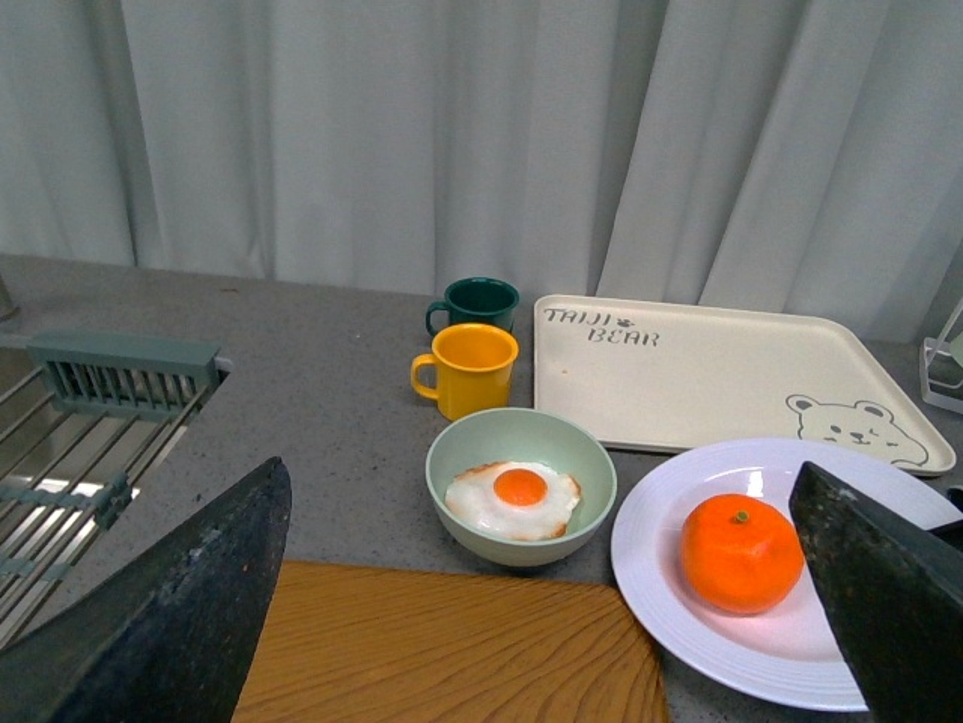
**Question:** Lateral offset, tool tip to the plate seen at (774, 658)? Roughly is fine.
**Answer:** Roughly 7 inches to the right for the plate seen at (774, 658).

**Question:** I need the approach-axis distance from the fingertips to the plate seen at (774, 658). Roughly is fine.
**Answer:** It's 6 inches.

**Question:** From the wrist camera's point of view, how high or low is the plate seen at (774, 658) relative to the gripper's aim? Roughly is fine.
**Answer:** Just 10 inches down.

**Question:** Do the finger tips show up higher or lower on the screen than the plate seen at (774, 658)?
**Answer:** The finger tips are higher in the picture.

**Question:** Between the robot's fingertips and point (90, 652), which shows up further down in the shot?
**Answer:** Point (90, 652) is further down in the shot.

